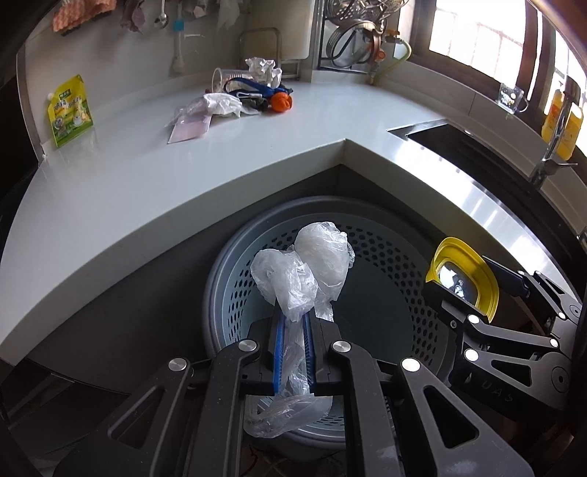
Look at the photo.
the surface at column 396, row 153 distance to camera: 237 millimetres
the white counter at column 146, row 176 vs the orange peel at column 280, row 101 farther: the orange peel
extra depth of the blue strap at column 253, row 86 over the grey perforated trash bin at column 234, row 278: 57 millimetres
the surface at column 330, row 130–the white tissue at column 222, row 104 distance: 149 millimetres
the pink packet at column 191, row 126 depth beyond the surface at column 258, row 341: 158 millimetres
